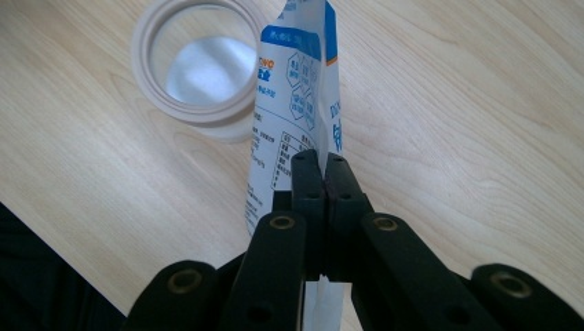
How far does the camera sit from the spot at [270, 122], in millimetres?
I'd say 143 mm.
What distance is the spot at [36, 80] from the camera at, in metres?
The depth is 0.253 m.
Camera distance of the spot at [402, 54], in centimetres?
Around 26.1 cm.
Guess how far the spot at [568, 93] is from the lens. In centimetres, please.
Roughly 26.3 cm.
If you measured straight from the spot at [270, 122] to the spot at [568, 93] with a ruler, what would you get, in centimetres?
Just about 28.5 cm.
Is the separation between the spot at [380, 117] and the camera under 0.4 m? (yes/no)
Yes.
